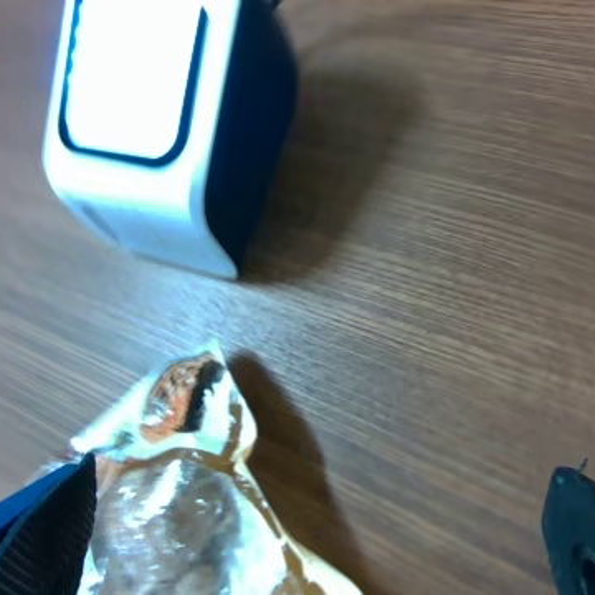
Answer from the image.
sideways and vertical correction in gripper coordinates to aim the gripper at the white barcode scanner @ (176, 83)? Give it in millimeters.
53mm to the left, then 61mm up

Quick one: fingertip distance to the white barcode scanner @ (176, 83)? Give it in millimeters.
158mm

